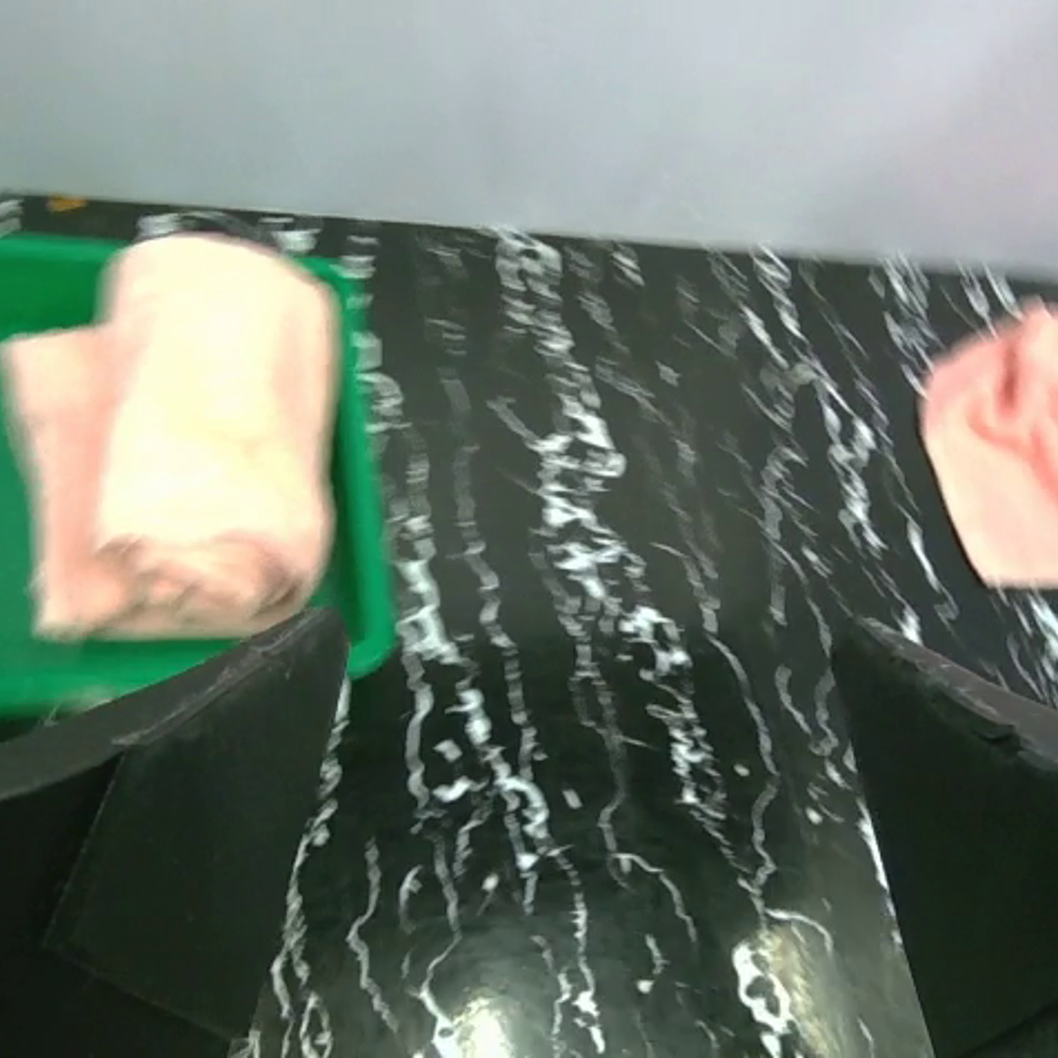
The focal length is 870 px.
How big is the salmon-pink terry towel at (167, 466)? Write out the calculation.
True span ~ 19.6 cm
Edges: (167, 238), (167, 636)
Span in pixels = 636 - 238 = 398 px
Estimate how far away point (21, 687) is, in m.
0.34
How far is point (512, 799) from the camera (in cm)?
44.1
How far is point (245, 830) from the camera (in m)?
0.11
